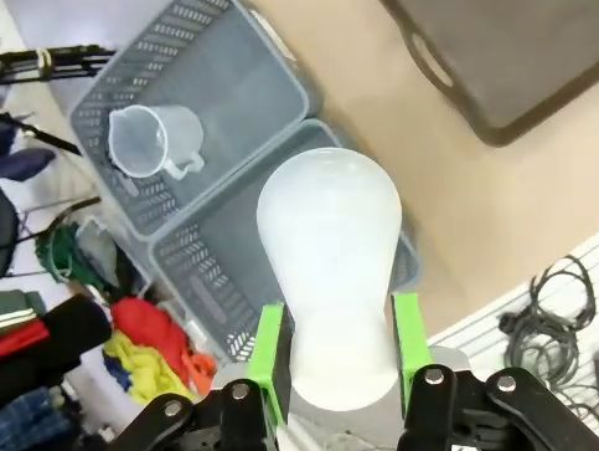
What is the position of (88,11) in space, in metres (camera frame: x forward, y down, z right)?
(1.650, -0.914, -0.918)

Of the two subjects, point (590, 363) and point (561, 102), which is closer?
point (561, 102)

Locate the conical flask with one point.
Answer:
[328,246]

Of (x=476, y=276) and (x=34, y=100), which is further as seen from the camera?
(x=34, y=100)

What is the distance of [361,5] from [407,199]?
0.891 ft

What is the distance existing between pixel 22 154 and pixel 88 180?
12.79 inches

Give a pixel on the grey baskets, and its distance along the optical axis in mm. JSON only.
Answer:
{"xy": [199, 83], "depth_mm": 636}

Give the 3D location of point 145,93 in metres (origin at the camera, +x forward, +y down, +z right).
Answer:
(0.665, -0.206, -0.245)

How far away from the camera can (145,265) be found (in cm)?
178.0

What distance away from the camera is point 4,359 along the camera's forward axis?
1.118 m

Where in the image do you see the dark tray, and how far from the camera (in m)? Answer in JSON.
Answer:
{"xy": [522, 59], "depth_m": 0.505}

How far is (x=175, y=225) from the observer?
1.873 ft

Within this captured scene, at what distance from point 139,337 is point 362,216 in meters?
1.708

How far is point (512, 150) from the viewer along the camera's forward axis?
54.7cm

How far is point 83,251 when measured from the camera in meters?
1.715

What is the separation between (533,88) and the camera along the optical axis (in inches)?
20.15

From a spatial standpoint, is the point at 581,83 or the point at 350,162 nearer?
the point at 350,162

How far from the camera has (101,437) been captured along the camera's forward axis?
2243mm

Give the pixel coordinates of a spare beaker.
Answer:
(155, 141)

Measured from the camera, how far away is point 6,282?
187.2 centimetres

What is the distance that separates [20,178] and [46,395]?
970 millimetres
